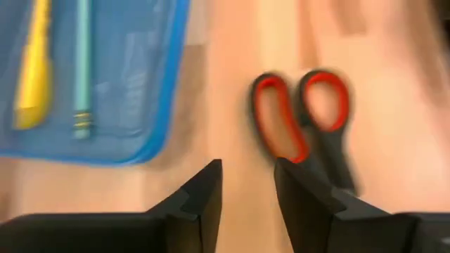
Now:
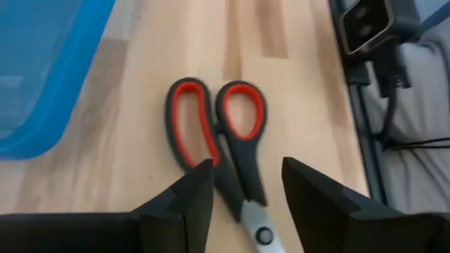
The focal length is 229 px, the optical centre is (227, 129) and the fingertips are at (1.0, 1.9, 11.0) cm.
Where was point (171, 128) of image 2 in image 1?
[257, 124]
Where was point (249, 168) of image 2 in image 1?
[336, 159]
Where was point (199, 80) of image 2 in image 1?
[277, 74]
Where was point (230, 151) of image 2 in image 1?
[318, 142]
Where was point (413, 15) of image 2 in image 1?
out of view
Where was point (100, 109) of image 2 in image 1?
[191, 114]
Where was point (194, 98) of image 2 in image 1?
[275, 92]
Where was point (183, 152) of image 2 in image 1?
[270, 146]
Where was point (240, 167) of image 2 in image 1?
[330, 158]
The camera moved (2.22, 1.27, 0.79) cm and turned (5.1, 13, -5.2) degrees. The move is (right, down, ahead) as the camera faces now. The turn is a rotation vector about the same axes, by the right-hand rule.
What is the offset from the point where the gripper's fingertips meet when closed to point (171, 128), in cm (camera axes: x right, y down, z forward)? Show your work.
Same point in image 1: (257, 124)
Lens distortion: small
Corrected for the turn = (257, 124) rotated by (-5.1, -13, 5.2) degrees = (204, 145)
Parallax in x = 204 − 171 = 33 px
Pixels from centre = 204 − 227 = -23 px
Depth = (focal length × move right − pixels from centre × move ahead) ÷ parallax = (229 × 2.22 − (-23) × 0.79) ÷ 33 = (508.38 − (-18.17)) ÷ 33 = 526.55 ÷ 33 = 16.0 cm
Right of the camera = (x − centre x) × depth ÷ focal length = (171 − 227) × 16.0 ÷ 229 = -3.9 cm
Down from the camera = (y − centre y) × depth ÷ focal length = (128 − 129) × 16.0 ÷ 229 = -0.1 cm
Offset = (right, down, depth) − fingertips = (-3.9, -0.1, 16.0) − (1.0, 1.9, 11.0) = (-4.9, -2.0, 5.0) cm
If I closed now, would that point be between the fingertips? no
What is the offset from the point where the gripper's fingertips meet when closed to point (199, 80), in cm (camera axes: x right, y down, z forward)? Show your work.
Same point in image 1: (277, 74)
Lens distortion: small
Corrected for the turn = (277, 74) rotated by (-5.1, -13, 5.2) degrees = (228, 99)
Parallax in x = 228 − 199 = 29 px
Pixels from centre = 228 − 227 = 1 px
Depth = (focal length × move right − pixels from centre × move ahead) ÷ parallax = (229 × 2.22 − 1 × 0.79) ÷ 29 = (508.38 − 0.79) ÷ 29 = 507.59 ÷ 29 = 17.5 cm
Right of the camera = (x − centre x) × depth ÷ focal length = (199 − 227) × 17.5 ÷ 229 = -2.1 cm
Down from the camera = (y − centre y) × depth ÷ focal length = (80 − 129) × 17.5 ÷ 229 = -3.7 cm
Offset = (right, down, depth) − fingertips = (-2.1, -3.7, 17.5) − (1.0, 1.9, 11.0) = (-3.1, -5.6, 6.5) cm
If I closed now, would that point be between the fingertips? no
